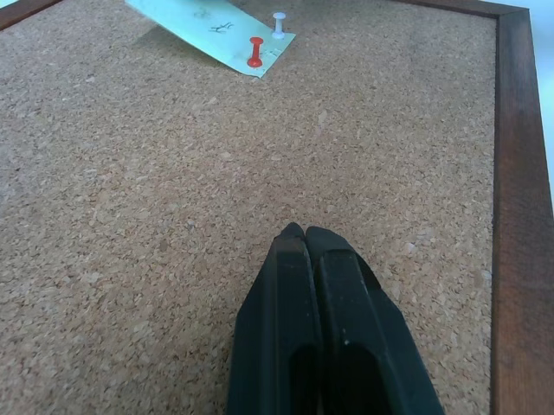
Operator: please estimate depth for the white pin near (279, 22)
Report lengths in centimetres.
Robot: Looks like 18.7 centimetres.
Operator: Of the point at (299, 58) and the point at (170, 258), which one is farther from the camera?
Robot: That would be the point at (299, 58).
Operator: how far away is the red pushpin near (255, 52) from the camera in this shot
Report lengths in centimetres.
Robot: It's 16.9 centimetres away.
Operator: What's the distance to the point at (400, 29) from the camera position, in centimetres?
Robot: Its depth is about 20.0 centimetres.
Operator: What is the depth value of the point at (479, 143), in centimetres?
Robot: Looks like 13.8 centimetres.
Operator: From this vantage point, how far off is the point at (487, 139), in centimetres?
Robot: 14.0 centimetres or so.
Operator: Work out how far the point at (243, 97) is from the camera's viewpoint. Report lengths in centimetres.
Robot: I'd estimate 15.2 centimetres.
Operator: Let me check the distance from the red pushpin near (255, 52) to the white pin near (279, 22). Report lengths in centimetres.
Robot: Best guess: 3.2 centimetres.
